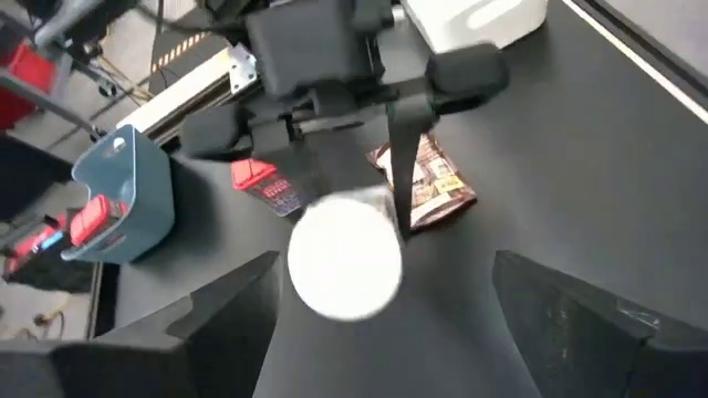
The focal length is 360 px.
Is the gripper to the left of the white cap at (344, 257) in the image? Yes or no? no
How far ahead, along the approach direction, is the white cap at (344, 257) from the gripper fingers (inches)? 1.0 in
